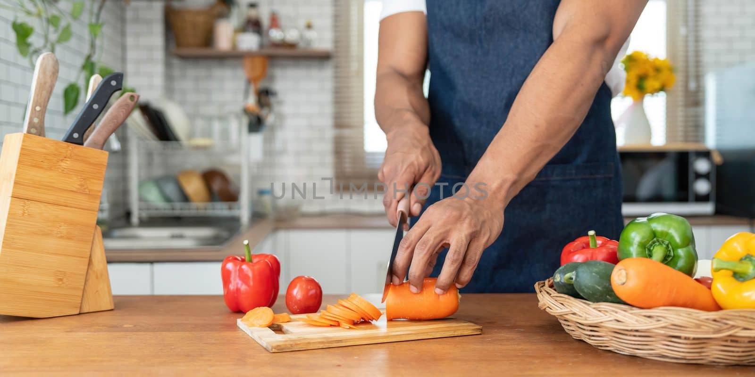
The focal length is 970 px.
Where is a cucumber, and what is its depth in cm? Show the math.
Position in the image: (596, 282)
Edges: (580, 263), (617, 303)
Apparent span = √((617 − 580)² + (303 − 263)²) = 54 px
Physical span ≈ 6.7 cm
Depth = focal length × physical span ÷ apparent span = 970 × 6.7 ÷ 54 = 120.4 cm
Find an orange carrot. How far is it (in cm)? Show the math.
Position in the image: (658, 286)
Edges: (611, 274), (720, 307)
Apparent span = √((720 − 611)² + (307 − 274)²) = 114 px
Physical span ≈ 13.6 cm
Depth = focal length × physical span ÷ apparent span = 970 × 13.6 ÷ 114 = 115.7 cm
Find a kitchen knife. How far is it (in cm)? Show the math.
Position in the image: (396, 242)
Edges: (382, 301), (407, 195)
Apparent span = √((407 − 382)² + (301 − 195)²) = 109 px
Physical span ≈ 16.4 cm
Depth = focal length × physical span ÷ apparent span = 970 × 16.4 ÷ 109 = 145.9 cm
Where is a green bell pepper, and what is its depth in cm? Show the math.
Position in the image: (660, 241)
Edges: (621, 232), (697, 252)
Apparent span = √((697 − 621)² + (252 − 232)²) = 79 px
Physical span ≈ 10.0 cm
Depth = focal length × physical span ÷ apparent span = 970 × 10.0 ÷ 79 = 122.8 cm
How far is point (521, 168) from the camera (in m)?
1.423
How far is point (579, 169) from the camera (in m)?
1.785
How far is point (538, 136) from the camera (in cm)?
143.4
